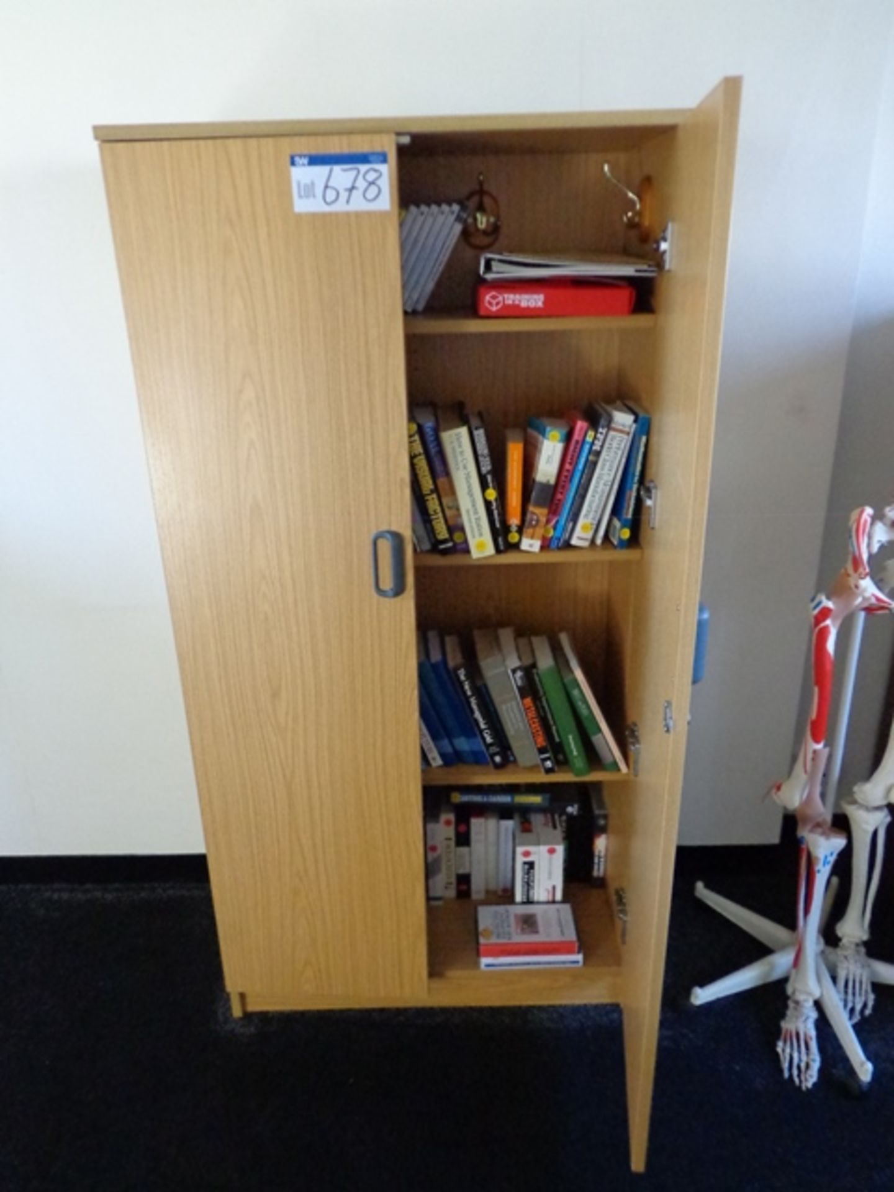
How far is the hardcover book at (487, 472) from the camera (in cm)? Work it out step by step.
Opposite edges: (473, 413), (504, 551)
Physical size ≈ 26.0 cm
Apparent size = √((504 − 473)² + (551 − 413)²) = 141 px
Focal length ≈ 820 px
Distance = focal length × physical size ÷ apparent size = 820 × 26.0 ÷ 141 = 151.2 cm
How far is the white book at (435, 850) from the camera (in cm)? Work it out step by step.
Opposite edges: (432, 812), (435, 901)
Physical size ≈ 21.0 cm
Apparent size = √((435 − 432)² + (901 − 812)²) = 89 px
Distance = focal length × physical size ÷ apparent size = 820 × 21.0 ÷ 89 = 193.5 cm
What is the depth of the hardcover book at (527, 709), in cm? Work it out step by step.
Opposite edges: (502, 628), (551, 773)
Physical size ≈ 31.8 cm
Apparent size = √((551 − 502)² + (773 − 628)²) = 153 px
Distance = focal length × physical size ÷ apparent size = 820 × 31.8 ÷ 153 = 170.4 cm
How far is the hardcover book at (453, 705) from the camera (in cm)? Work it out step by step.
Opposite edges: (427, 631), (480, 764)
Physical size ≈ 29.9 cm
Apparent size = √((480 − 427)² + (764 − 631)²) = 143 px
Distance = focal length × physical size ÷ apparent size = 820 × 29.9 ÷ 143 = 171.5 cm
